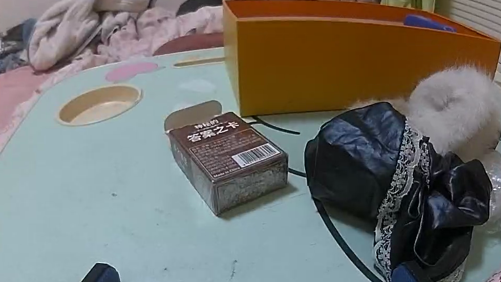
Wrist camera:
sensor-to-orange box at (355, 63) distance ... 20.6 centimeters.
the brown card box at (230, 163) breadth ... 4.5 centimeters.
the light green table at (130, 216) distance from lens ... 14.6 centimeters.
